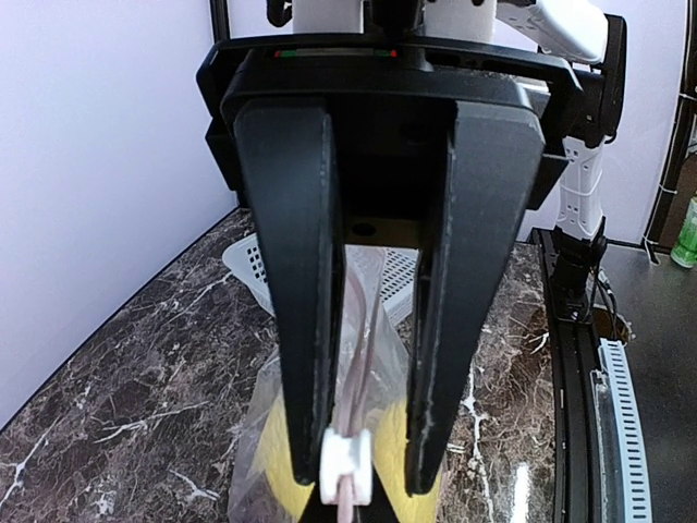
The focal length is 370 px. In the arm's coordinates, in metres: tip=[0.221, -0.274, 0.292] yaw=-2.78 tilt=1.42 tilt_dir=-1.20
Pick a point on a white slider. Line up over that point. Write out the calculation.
White slider: pixel (346, 457)
Where the gripper would land: (348, 461)
Error right in the picture ≈ 0.001 m
Error up in the picture ≈ -0.009 m
Picture right, in the arm's axes = (cos(yaw), sin(yaw)) = (cos(-2.78), sin(-2.78)) = (-0.935, -0.354)
Picture up, in the arm's axes = (-sin(yaw), cos(yaw)) = (0.354, -0.935)
Move = error right · picture right + error up · picture up = 0.001 · (-0.935, -0.354) + (-0.009) · (0.354, -0.935) = (-0.004, 0.008) m
Target = tip + move = (0.221, -0.274) + (-0.004, 0.008) = (0.217, -0.266) m
Distance to move = √((-0.004)² + 0.008²) = 0.009 m
Lined up already (within 0.02 m)? 0.009 < 0.02, so yes
